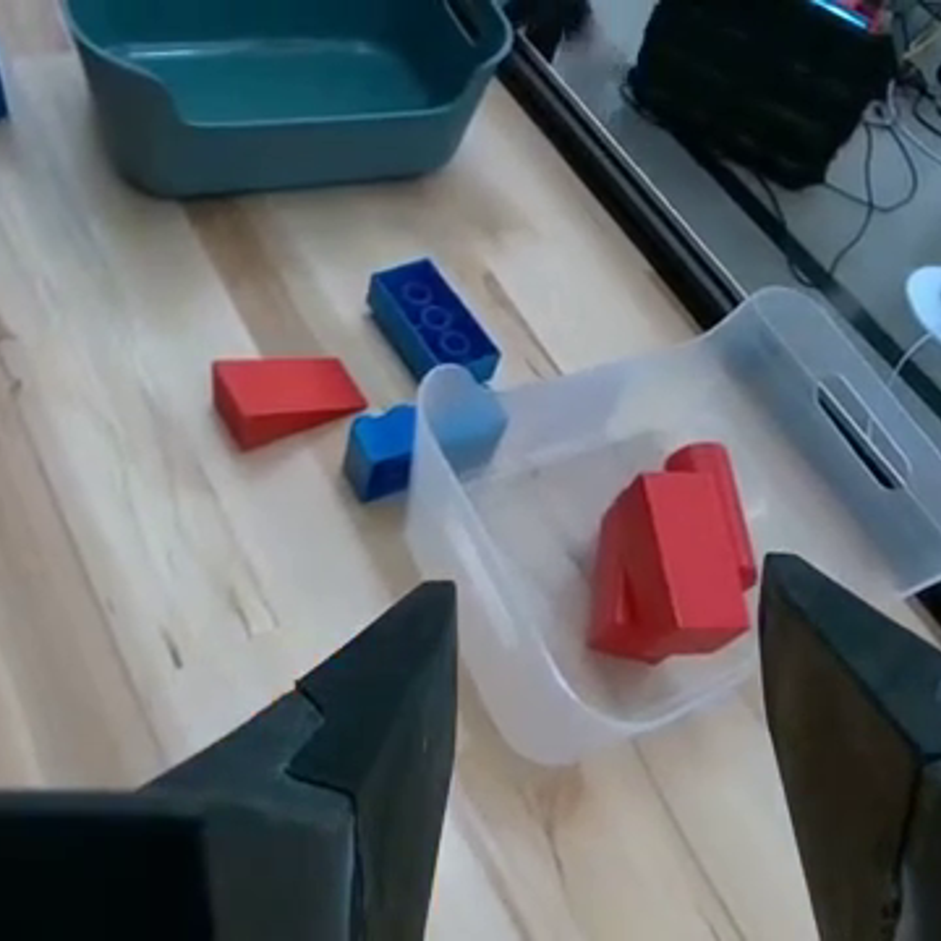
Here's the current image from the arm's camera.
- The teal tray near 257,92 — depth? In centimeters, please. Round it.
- 47 cm
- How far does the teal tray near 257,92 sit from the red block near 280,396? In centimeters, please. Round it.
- 22 cm
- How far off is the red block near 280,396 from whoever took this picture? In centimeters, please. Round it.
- 35 cm
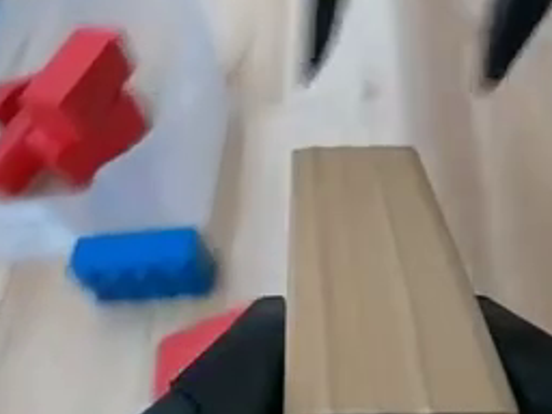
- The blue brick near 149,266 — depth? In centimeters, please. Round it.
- 33 cm
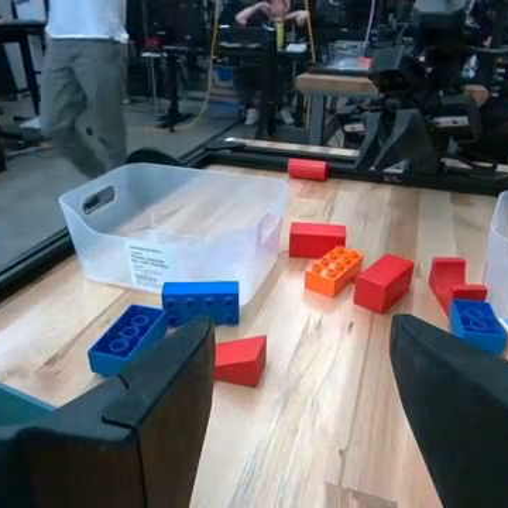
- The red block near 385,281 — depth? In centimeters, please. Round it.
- 41 cm
